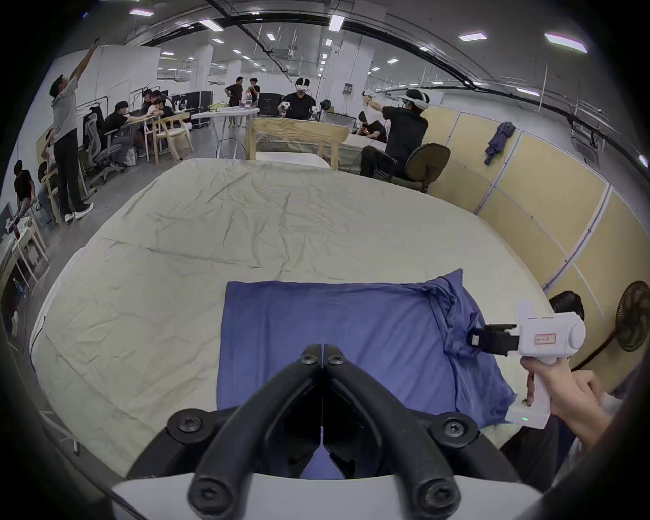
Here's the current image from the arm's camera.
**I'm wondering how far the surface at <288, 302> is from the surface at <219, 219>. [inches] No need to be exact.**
~12 in

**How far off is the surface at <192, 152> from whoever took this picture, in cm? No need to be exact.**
~231 cm

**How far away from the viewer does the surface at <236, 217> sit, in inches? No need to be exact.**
~19 in

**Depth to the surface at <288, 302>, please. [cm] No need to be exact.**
~33 cm

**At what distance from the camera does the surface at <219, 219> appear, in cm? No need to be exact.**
~46 cm

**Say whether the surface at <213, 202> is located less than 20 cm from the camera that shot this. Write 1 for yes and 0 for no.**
0

